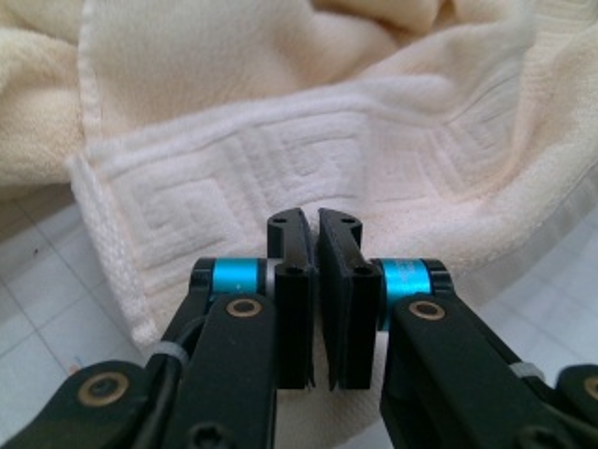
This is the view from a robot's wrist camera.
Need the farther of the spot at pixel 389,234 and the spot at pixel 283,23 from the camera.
spot at pixel 283,23
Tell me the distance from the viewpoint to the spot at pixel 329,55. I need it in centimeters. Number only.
17.0
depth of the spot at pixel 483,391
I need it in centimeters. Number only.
5.5
